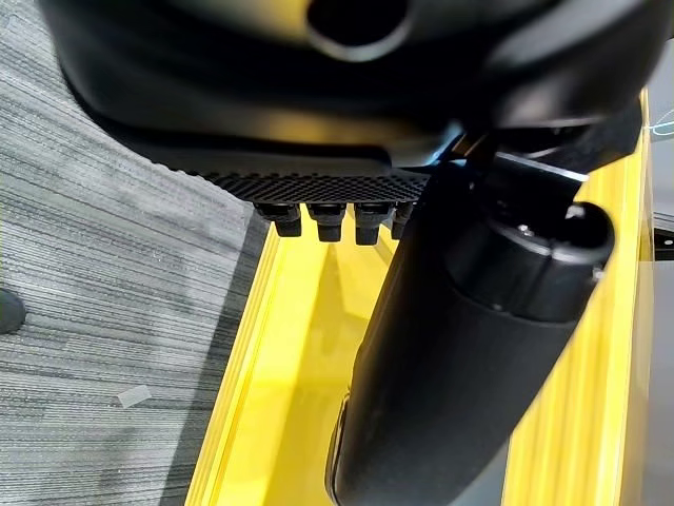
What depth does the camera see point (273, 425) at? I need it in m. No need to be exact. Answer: It's about 0.47 meters away.
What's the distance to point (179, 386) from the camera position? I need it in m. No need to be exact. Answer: 0.58 meters, roughly.
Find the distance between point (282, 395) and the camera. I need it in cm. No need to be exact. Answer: Depth: 48 centimeters.
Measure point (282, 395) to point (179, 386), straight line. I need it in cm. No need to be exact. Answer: Close to 23 centimeters.
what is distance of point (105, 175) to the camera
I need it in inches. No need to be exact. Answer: Depth: 20 inches.
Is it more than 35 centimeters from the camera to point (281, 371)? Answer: Yes
